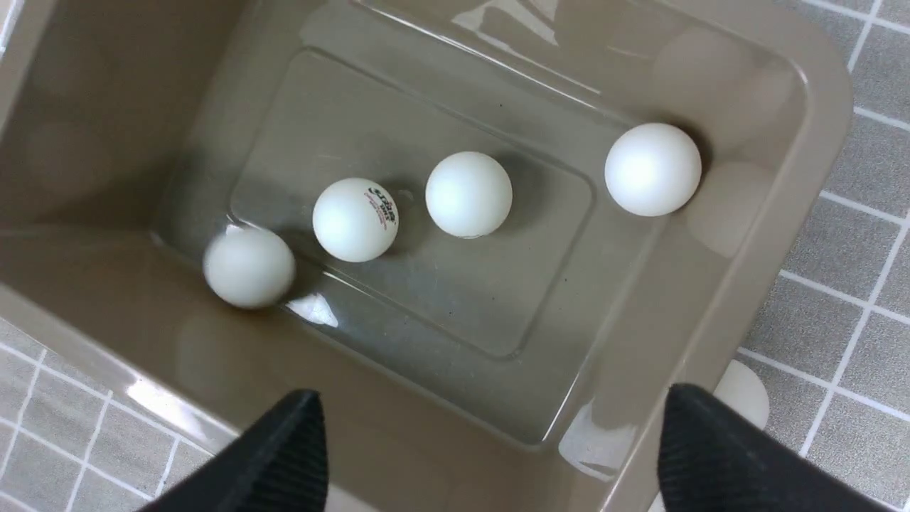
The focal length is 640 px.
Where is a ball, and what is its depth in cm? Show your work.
Pixel: (355, 210)
Edge pixels: (336, 182), (374, 258)
Apparent size = sqrt((374 - 336)**2 + (258 - 182)**2) = 85 px
Actual size ~ 3.9 cm
Depth = focal length * actual size / apparent size = 640 * 3.9 / 85 = 29.4 cm
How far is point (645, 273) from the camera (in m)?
0.303
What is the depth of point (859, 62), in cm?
28.9
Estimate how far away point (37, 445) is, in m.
0.373
